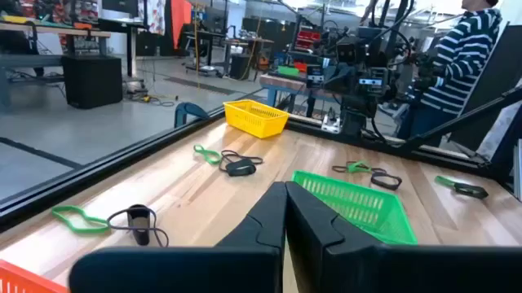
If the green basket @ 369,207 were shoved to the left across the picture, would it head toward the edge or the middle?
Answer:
the middle
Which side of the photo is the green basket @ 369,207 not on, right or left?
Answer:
left
